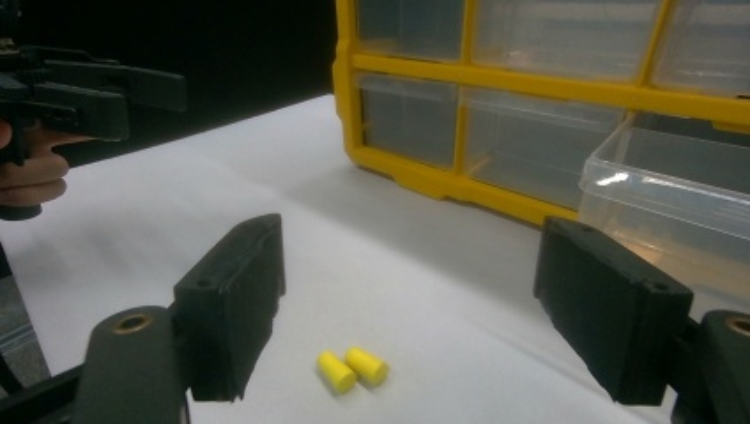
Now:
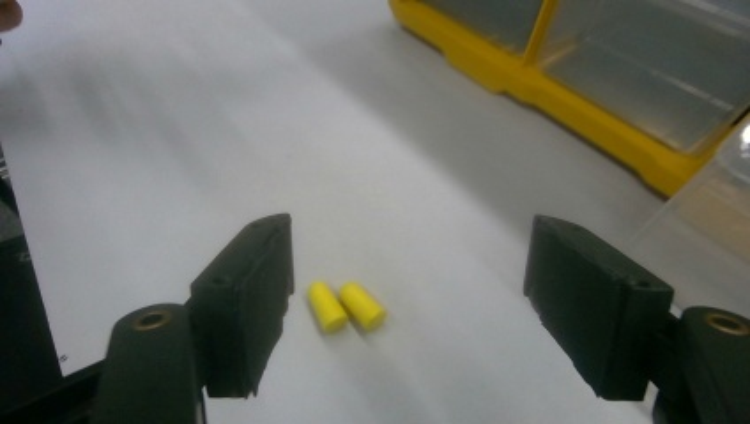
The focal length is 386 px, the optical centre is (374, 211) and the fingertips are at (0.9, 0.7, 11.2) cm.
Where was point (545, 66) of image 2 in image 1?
[472, 173]
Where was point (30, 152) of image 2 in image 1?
[51, 297]
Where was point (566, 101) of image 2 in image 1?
[494, 194]
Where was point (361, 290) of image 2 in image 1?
[363, 351]
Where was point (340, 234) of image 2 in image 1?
[336, 315]
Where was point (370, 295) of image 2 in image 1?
[371, 354]
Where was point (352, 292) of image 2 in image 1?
[355, 353]
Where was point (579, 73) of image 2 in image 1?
[498, 175]
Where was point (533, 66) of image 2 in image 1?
[462, 174]
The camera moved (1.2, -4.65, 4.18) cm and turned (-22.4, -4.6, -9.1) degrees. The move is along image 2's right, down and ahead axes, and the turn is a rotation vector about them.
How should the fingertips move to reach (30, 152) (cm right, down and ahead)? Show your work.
In image 1: (51, 297)
Lens distortion: small
Corrected for the turn = (51, 297) rotated by (22.4, 4.6, 9.1) degrees = (99, 96)
Shift in x = 99 − 30 = 69 px
Pixels from centre = 99 − 374 = -275 px
Depth = (focal length × move right − pixels from centre × move ahead) / shift = (386 × 1.2 − (-275) × 4.18) / 69 = (463.2 − (-1149.5)) / 69 = 1612.7 / 69 = 23.4 cm
Right of the camera ≈ -21.1 cm
Down from the camera ≈ -3.6 cm
Offset = (right, down, depth) − fingertips = (-21.1, -3.6, 23.4) − (0.9, 0.7, 11.2) = (-22.0, -4.3, 12.2) cm
Between the fingers? no
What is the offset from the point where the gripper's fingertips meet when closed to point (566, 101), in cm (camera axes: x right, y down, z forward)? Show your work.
In image 1: (494, 194)
Lens distortion: small
Corrected for the turn = (494, 194) rotated by (22.4, 4.6, 9.1) degrees = (556, 55)
Shift in y = 55 − 101 = -46 px
Pixels from centre = 55 − 211 = -156 px
Depth = (focal length × move down − pixels from centre × move ahead) / shift = (386 × (-4.65) − (-156) × 4.18) / (-46) = (-1794.9 − (-652.08)) / (-46) = -1142.82 / (-46) = 24.8 cm
Right of the camera ≈ 12.5 cm
Down from the camera ≈ -7.2 cm
Offset = (right, down, depth) − fingertips = (12.5, -7.2, 24.8) − (0.9, 0.7, 11.2) = (11.6, -7.9, 13.6) cm
Between the fingers? no
